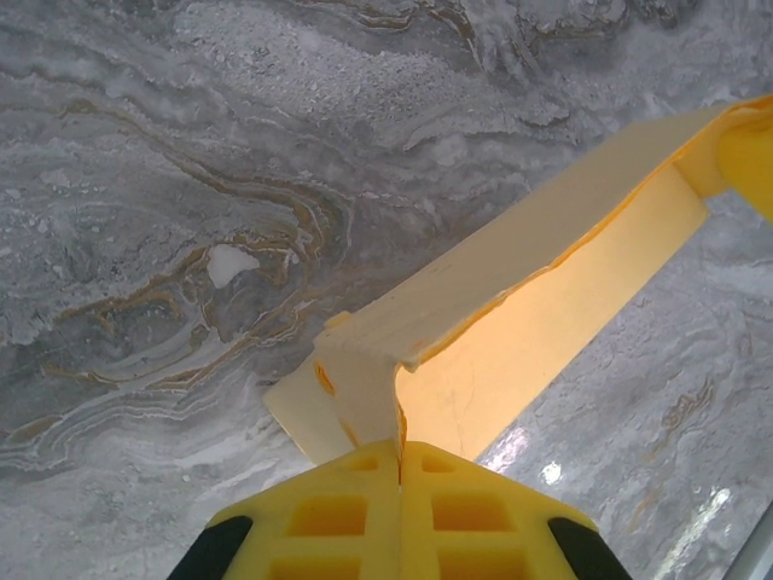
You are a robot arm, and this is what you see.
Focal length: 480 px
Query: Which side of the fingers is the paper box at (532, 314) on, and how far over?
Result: right by 3.7 cm
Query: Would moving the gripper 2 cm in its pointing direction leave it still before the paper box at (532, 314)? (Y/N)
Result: Y
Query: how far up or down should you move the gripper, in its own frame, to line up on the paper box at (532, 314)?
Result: up by 0.8 cm
